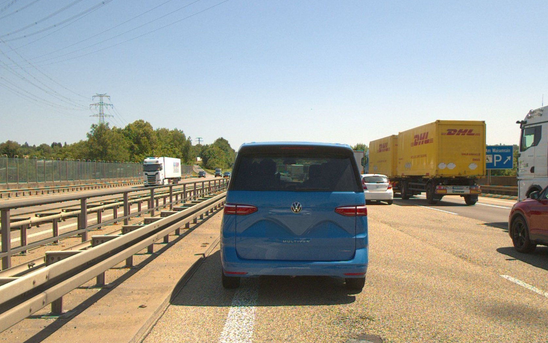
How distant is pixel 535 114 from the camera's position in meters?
16.4

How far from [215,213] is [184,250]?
877cm

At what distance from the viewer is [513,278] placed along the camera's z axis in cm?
781

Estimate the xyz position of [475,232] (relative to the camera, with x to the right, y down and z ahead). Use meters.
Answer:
(5.27, 1.53, 13.68)

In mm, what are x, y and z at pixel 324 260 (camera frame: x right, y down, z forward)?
(593, 998, 6221)

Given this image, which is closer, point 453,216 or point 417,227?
point 417,227

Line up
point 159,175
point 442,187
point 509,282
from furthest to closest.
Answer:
point 159,175, point 442,187, point 509,282

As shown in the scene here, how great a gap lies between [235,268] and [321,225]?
3.61 ft

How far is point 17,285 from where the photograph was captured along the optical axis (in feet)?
12.9

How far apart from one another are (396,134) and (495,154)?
33.8ft

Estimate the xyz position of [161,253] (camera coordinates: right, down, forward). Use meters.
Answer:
(-1.96, 1.37, 9.30)

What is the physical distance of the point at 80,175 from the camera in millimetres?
65864

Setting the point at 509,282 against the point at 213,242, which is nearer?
the point at 509,282

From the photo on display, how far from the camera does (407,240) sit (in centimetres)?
1209

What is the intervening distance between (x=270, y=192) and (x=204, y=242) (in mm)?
4948

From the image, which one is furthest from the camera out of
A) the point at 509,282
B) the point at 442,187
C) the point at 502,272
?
the point at 442,187

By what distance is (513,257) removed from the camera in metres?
9.60

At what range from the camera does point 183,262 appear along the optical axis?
8554 mm

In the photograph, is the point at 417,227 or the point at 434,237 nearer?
the point at 434,237

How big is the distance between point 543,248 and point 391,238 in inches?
126

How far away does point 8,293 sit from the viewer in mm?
3497

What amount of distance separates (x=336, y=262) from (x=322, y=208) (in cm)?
63

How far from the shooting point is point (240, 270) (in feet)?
20.3
